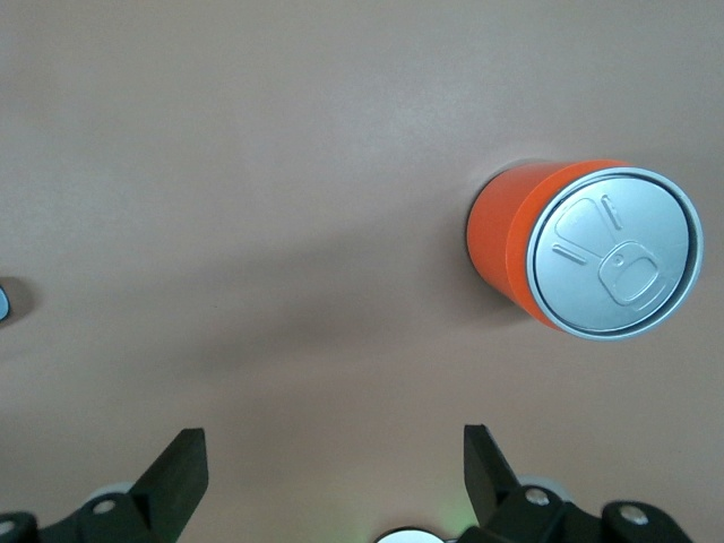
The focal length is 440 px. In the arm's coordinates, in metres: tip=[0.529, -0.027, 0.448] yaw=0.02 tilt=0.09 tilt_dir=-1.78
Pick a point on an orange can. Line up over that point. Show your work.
Orange can: pixel (592, 243)
Going straight down, the gripper lands at: (360, 249)
Error right in the image ≈ 0.221 m
Error up in the image ≈ 0.034 m
Image right, in the arm's axes = (cos(yaw), sin(yaw)) = (cos(0.02), sin(0.02)) = (1.000, 0.020)
Image up, in the arm's axes = (-sin(yaw), cos(yaw)) = (-0.020, 1.000)
Move = error right × image right + error up × image up = 0.221 × (1.000, 0.020) + 0.034 × (-0.020, 1.000) = (0.220, 0.038) m
Target = tip + move = (0.529, -0.027) + (0.220, 0.038) = (0.749, 0.011) m
Length of the move = √(0.220² + 0.038²) = 0.223 m
Already lined up (within 0.02 m)? 0.223 ≥ 0.02, so no
